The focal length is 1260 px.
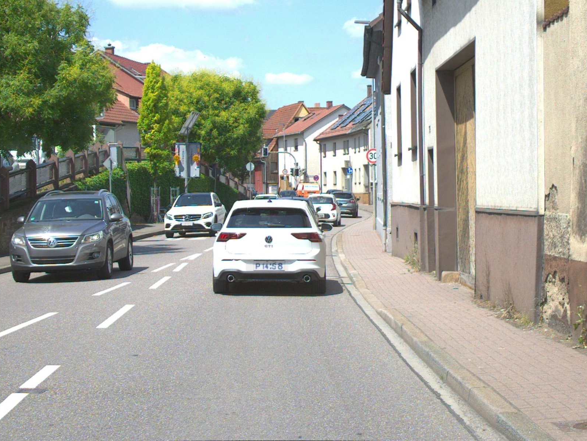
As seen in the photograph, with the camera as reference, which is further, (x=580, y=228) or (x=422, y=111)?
(x=422, y=111)

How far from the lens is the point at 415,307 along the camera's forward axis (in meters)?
16.7

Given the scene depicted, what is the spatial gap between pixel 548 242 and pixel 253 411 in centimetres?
450

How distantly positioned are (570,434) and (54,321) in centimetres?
884

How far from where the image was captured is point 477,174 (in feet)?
63.9

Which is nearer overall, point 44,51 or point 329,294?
point 329,294

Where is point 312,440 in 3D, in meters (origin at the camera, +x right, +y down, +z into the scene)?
(0.12, 1.36, 7.88)

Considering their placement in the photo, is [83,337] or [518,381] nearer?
[518,381]

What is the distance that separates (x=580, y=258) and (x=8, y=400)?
5102 millimetres

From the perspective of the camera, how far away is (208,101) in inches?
2966

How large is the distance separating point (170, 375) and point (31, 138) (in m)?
22.3

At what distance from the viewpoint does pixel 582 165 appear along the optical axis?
1103cm

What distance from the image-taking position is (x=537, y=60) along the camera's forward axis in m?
12.9

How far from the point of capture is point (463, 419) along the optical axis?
8569mm

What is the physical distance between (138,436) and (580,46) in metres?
5.51

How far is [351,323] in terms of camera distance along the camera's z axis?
14962 mm

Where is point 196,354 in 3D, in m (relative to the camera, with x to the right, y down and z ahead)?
(-0.92, 1.27, 11.96)

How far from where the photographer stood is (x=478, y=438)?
7940 millimetres

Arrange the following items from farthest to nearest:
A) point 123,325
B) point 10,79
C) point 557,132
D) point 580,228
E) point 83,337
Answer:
1. point 10,79
2. point 123,325
3. point 83,337
4. point 557,132
5. point 580,228

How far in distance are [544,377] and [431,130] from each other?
510 inches

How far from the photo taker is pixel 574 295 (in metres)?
11.5

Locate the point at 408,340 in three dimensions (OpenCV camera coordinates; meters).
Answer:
(1.21, 1.26, 13.32)

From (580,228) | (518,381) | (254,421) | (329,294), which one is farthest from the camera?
(329,294)
